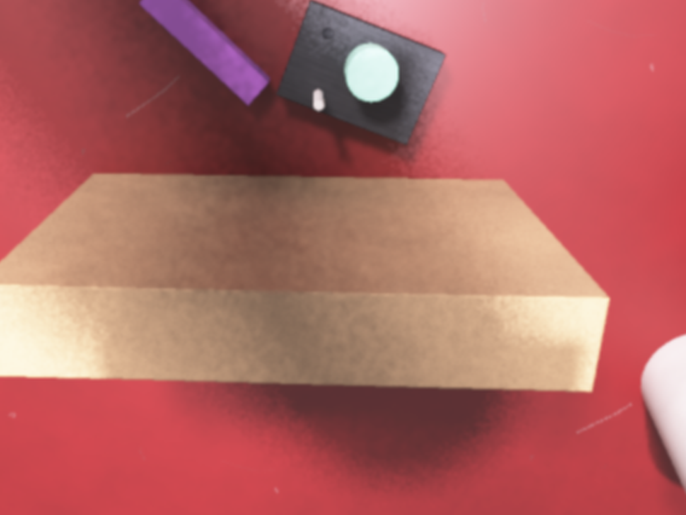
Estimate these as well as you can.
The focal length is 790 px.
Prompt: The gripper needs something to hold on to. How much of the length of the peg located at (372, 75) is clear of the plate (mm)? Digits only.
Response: 22

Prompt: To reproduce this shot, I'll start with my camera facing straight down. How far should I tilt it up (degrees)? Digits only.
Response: 20

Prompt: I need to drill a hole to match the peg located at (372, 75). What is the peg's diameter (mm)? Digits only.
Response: 22

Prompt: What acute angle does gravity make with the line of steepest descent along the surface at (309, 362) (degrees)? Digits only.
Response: 90

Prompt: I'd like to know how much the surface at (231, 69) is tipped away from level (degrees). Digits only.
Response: 0

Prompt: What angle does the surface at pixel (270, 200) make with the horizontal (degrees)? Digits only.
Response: 90

